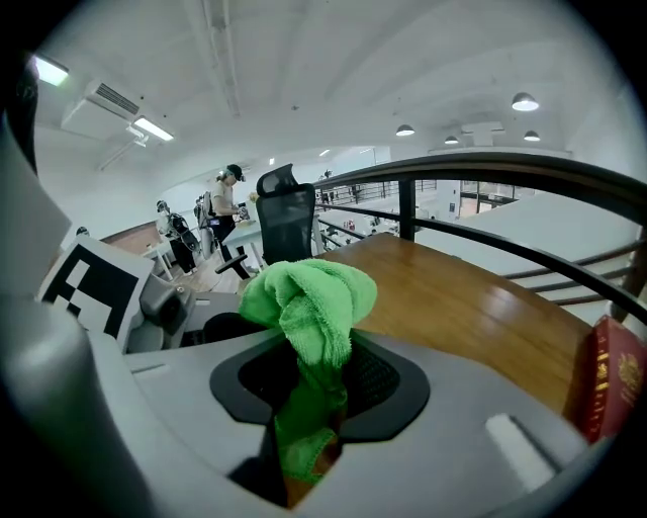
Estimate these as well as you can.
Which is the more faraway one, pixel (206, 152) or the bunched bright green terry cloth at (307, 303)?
pixel (206, 152)
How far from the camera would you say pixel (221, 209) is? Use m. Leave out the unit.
1.472
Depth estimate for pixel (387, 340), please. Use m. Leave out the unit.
0.076
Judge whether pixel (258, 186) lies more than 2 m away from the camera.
no
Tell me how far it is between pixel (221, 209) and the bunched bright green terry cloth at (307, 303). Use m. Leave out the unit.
1.853
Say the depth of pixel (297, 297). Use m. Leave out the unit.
0.089
